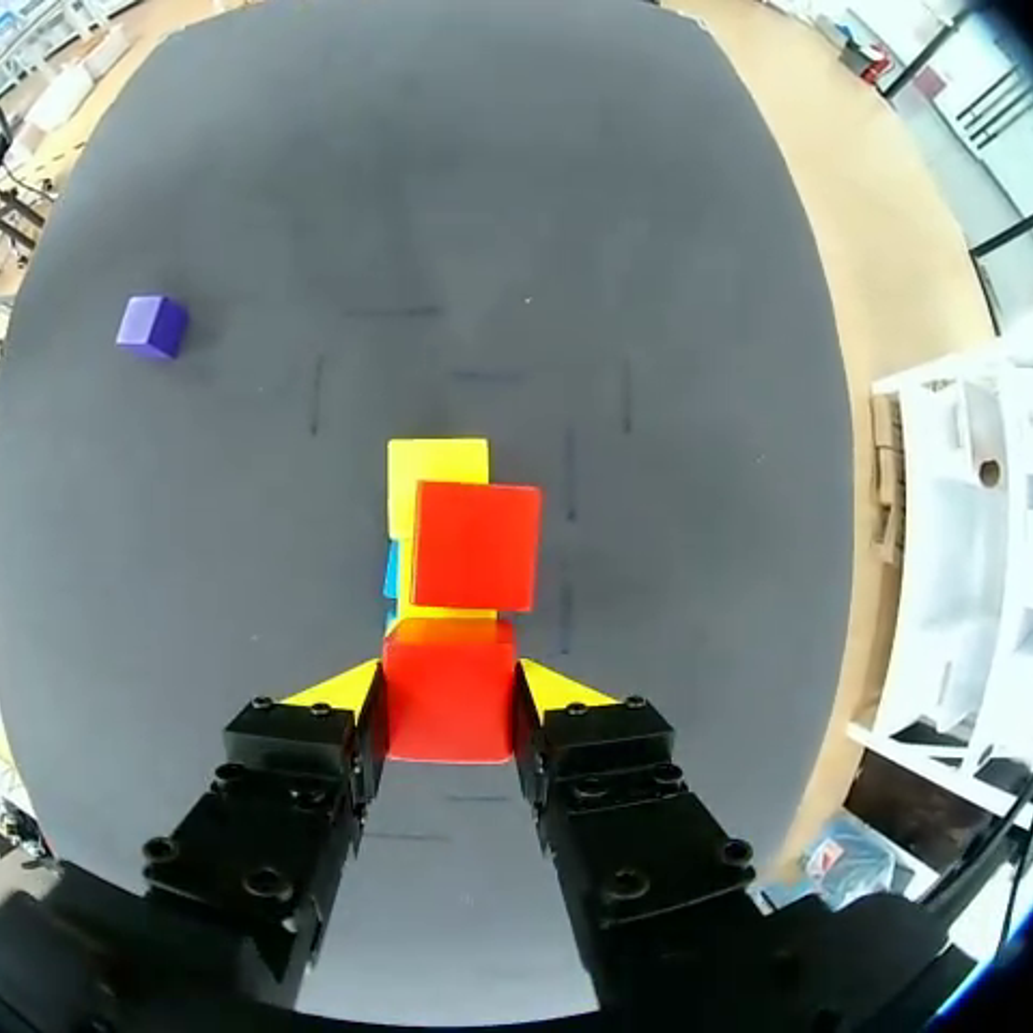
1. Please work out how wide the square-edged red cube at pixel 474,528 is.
1.1 inches
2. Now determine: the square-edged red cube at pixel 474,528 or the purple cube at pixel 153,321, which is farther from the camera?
The purple cube
